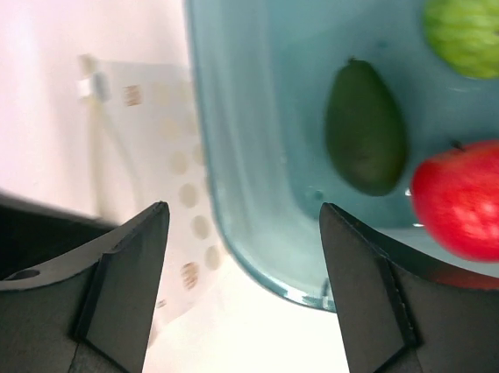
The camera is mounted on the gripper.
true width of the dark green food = 2.2 inches
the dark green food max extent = 3.8 inches
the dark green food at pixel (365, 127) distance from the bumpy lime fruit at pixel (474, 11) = 3.4 inches
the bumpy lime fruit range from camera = 7.4 inches
